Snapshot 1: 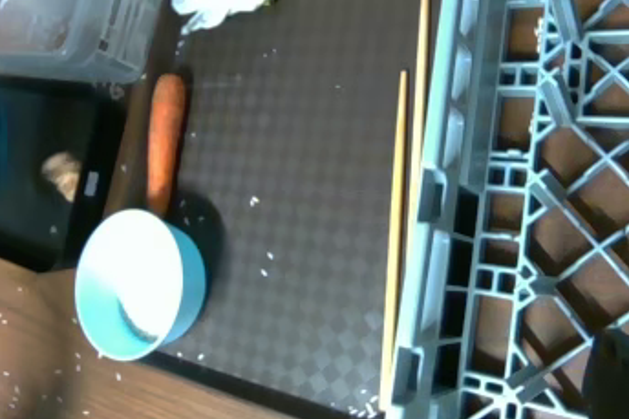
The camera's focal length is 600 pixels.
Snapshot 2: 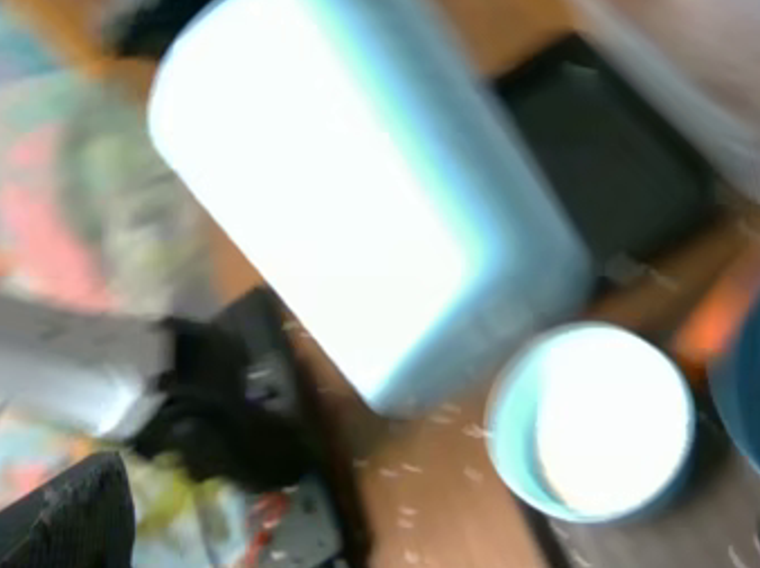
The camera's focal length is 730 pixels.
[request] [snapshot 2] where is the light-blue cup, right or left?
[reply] Right.
